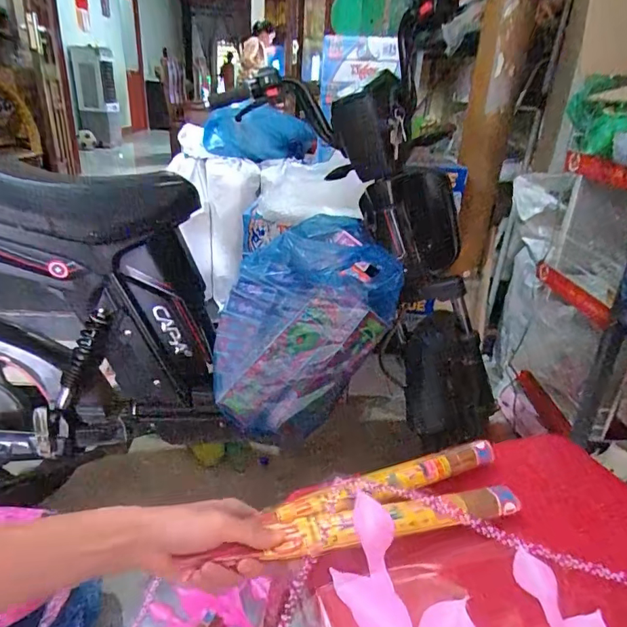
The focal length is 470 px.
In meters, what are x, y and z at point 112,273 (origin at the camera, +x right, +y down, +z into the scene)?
(-0.388, -0.077, 0.905)

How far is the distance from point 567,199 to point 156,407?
1.330m

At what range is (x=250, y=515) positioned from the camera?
0.465 m

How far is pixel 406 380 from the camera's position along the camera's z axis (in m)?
1.376

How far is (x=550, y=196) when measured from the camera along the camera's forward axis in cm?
153.1

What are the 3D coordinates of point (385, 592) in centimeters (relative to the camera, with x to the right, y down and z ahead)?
(6.9, 26.7, 45.0)

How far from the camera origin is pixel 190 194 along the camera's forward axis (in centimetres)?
95.3

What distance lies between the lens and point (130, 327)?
0.956 meters

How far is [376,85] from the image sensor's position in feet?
3.570

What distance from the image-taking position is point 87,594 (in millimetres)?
803

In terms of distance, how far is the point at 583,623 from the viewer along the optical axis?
1.462ft

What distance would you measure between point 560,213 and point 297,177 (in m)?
0.818

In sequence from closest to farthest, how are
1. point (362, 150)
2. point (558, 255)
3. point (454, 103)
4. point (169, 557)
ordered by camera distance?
point (169, 557), point (362, 150), point (558, 255), point (454, 103)

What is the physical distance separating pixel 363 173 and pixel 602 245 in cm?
72.5

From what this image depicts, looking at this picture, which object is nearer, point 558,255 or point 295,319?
point 295,319

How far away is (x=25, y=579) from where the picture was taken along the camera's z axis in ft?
1.308

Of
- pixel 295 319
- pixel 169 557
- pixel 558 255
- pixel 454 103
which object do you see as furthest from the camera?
pixel 454 103

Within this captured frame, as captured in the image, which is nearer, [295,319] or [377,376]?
[295,319]

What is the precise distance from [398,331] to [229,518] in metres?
0.917

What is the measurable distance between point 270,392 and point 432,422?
70.7 cm

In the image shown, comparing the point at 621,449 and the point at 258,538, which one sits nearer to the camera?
the point at 258,538

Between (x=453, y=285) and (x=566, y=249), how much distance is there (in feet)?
1.691

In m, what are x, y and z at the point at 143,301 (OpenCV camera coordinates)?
(-0.343, -0.023, 0.948)
